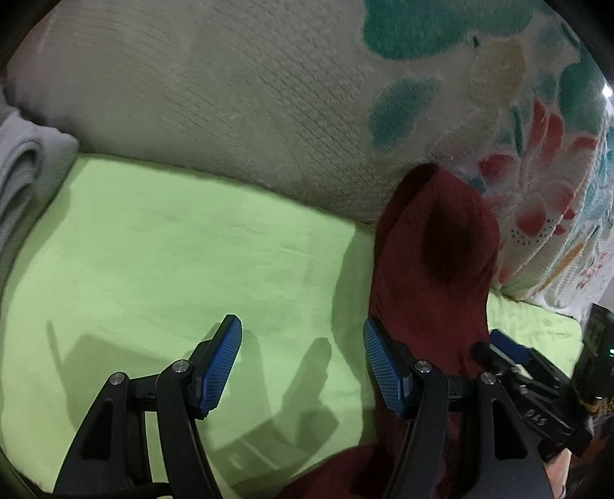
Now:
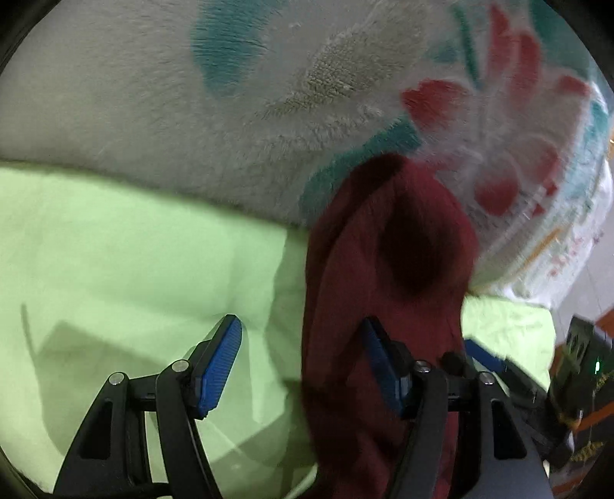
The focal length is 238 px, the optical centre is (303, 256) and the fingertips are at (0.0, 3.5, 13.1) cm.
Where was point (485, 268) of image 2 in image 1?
[522, 277]
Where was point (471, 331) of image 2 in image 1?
[511, 328]
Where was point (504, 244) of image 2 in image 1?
[533, 255]
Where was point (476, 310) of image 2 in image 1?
[515, 312]
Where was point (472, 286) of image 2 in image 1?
[511, 292]
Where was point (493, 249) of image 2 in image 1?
[527, 261]
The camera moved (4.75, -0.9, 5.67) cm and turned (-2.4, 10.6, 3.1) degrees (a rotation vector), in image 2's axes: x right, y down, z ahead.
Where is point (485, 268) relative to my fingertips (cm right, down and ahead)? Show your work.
In image 1: (522, 277)
Lens distortion: too large to triangulate
Depth ≈ 17.2 cm
Right of the camera ≈ 16.8 cm
Down from the camera ≈ 1.1 cm
From the fingertips = (right, down, depth) − fingertips = (16.8, 1.1, 17.2) − (0.0, 3.5, 13.1) = (16.8, -2.4, 4.1) cm
Is that point where the fingertips would close? no
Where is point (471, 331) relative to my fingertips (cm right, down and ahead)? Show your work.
In image 1: (511, 328)
Lens distortion: too large to triangulate
Depth ≈ 19.2 cm
Right of the camera ≈ 17.4 cm
Down from the camera ≈ 7.7 cm
From the fingertips = (right, down, depth) − fingertips = (17.4, 7.7, 19.2) − (0.0, 3.5, 13.1) = (17.4, 4.2, 6.1) cm
Is that point where the fingertips would close? no
